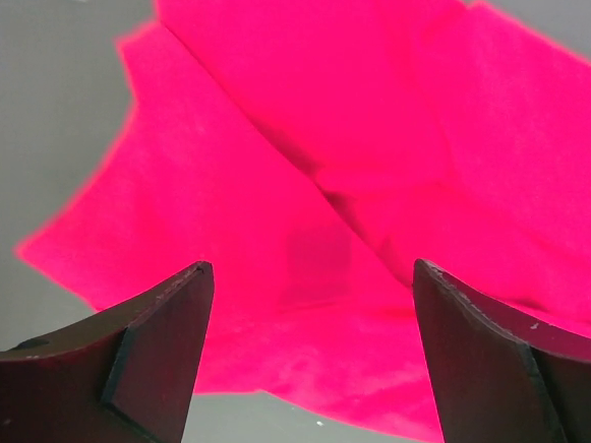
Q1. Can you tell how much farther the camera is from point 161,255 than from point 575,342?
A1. 6.0 inches

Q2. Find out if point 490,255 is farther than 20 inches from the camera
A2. no

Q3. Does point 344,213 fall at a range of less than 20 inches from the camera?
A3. yes

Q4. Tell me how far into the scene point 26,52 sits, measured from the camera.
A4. 9.3 inches

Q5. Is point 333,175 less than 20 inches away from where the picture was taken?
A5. yes

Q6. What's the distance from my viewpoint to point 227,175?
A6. 8.6 inches

